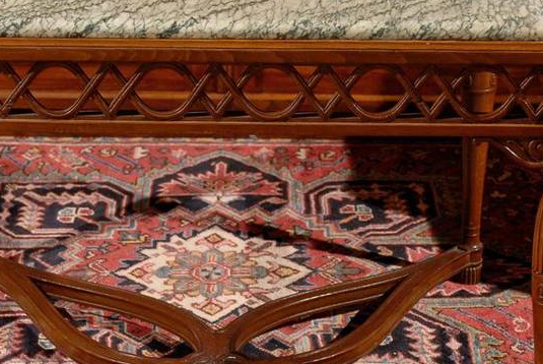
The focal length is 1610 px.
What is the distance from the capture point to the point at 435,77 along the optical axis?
2.51 metres

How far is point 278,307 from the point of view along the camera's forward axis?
11.0 feet

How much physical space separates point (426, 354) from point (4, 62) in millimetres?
1315

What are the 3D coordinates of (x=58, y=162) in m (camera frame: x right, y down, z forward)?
(-0.57, -0.05, 4.26)

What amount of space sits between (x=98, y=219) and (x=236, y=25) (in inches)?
61.3

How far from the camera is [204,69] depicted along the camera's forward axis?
2629mm

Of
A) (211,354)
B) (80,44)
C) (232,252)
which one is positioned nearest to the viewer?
(80,44)

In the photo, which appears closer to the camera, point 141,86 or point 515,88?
point 515,88

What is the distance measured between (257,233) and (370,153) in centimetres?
57

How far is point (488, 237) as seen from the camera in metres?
3.91

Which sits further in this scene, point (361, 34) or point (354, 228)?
point (354, 228)

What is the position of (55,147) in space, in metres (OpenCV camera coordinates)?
(-0.58, -0.09, 4.34)

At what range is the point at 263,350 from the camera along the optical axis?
340 centimetres

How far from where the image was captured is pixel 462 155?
3.76 meters

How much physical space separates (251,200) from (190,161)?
0.99ft

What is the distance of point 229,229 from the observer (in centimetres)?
391

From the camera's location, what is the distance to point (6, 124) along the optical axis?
2.51 m

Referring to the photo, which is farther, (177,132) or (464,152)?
(464,152)

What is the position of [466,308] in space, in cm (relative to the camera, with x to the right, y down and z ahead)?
(44, 28, 359)

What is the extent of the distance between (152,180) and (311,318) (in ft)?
2.93

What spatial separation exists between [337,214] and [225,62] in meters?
1.55

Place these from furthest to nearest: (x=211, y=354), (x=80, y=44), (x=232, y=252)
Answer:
(x=232, y=252) → (x=211, y=354) → (x=80, y=44)

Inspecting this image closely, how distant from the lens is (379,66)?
2499 millimetres
